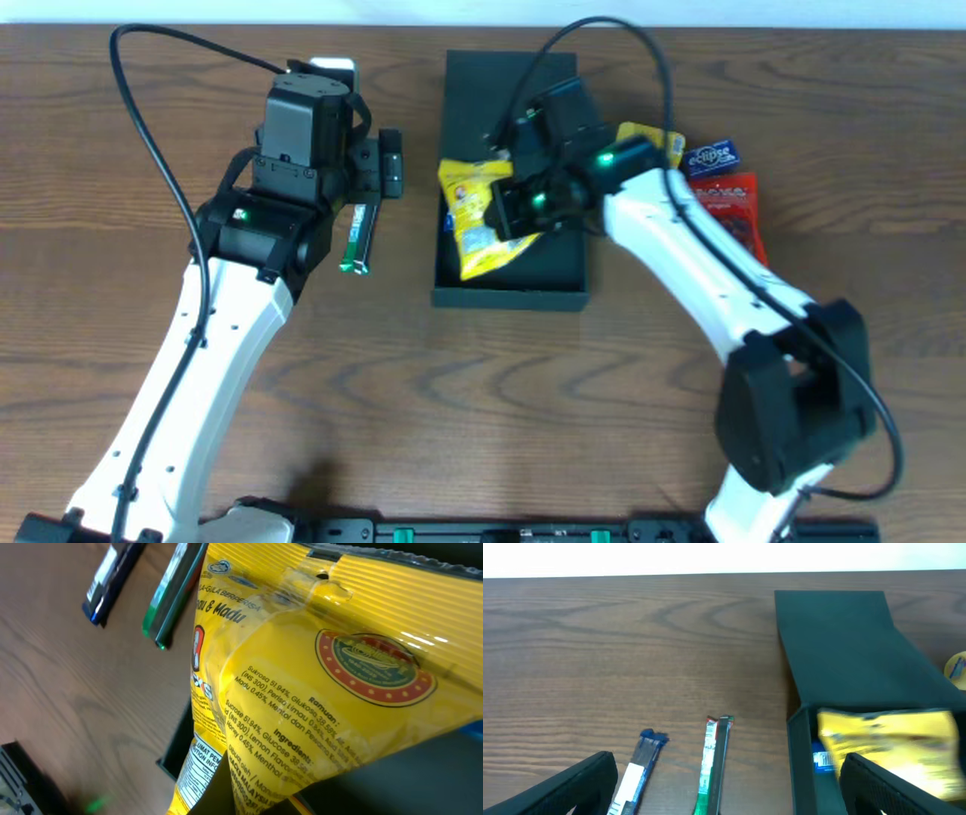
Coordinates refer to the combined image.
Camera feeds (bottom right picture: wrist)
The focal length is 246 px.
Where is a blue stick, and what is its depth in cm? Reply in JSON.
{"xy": [638, 769], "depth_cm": 31.0}
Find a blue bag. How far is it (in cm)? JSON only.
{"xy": [823, 760], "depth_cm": 29.5}
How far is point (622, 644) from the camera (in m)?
0.404
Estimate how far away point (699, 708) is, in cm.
36.4
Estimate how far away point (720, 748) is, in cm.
32.2
